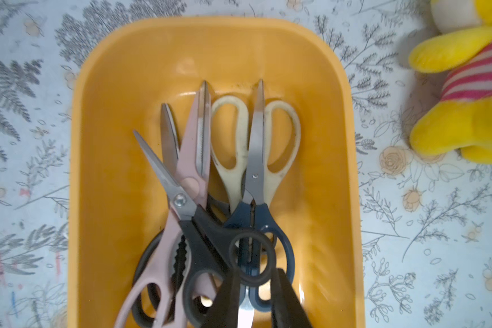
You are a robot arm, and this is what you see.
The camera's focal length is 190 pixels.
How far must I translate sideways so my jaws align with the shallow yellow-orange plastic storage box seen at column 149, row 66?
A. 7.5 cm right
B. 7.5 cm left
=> B. 7.5 cm left
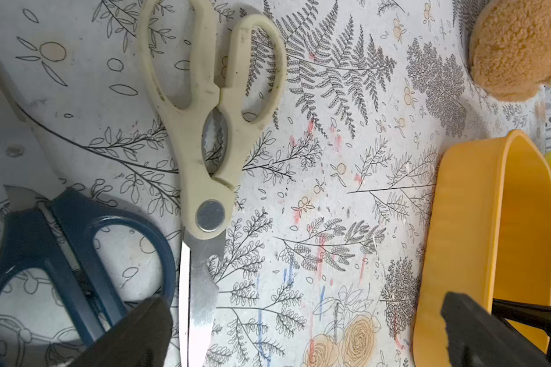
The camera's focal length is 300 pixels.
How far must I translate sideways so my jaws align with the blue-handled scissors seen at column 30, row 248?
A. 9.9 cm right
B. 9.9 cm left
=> B. 9.9 cm left
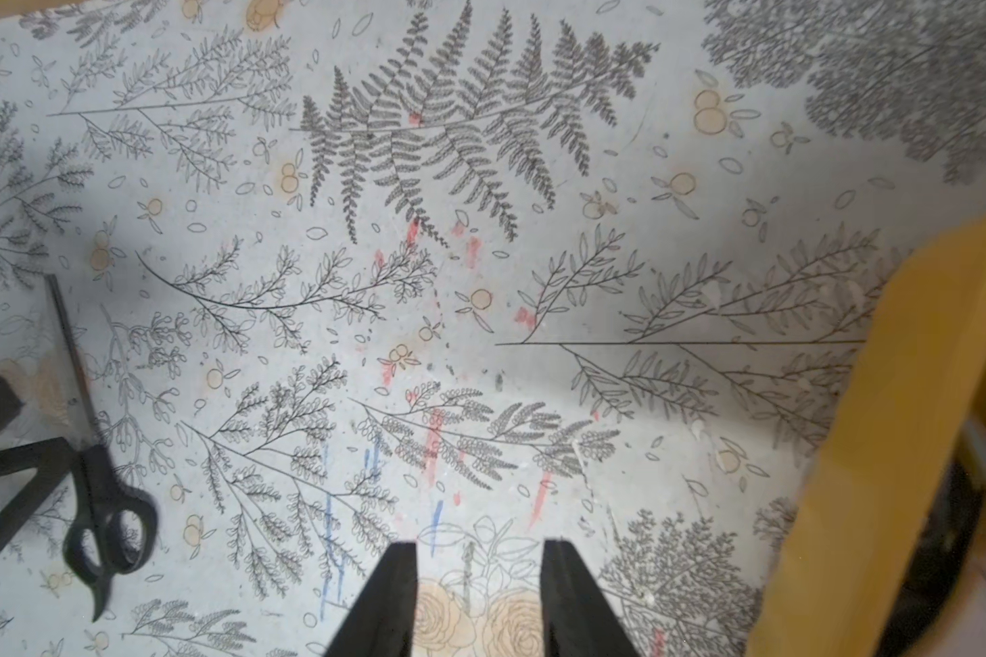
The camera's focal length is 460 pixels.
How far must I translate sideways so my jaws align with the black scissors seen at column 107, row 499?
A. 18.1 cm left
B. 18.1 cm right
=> A. 18.1 cm left
